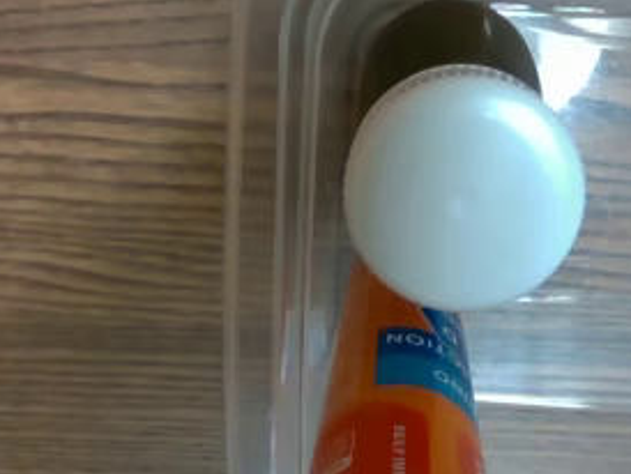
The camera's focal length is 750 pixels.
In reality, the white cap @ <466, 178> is 1.1 inches wide.
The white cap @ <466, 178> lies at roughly 3.4 inches from the camera.
